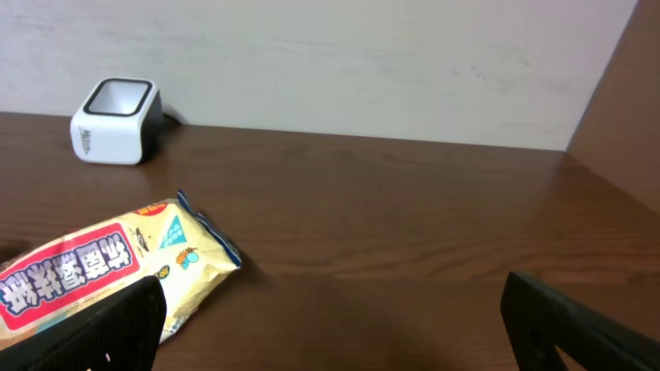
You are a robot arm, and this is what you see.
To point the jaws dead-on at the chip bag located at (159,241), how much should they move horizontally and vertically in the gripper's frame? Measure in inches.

5.3 to the left and 3.2 down

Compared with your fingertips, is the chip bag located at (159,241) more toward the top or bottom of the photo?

top

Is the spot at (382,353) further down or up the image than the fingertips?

down

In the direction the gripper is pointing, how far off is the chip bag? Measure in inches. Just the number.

5.9

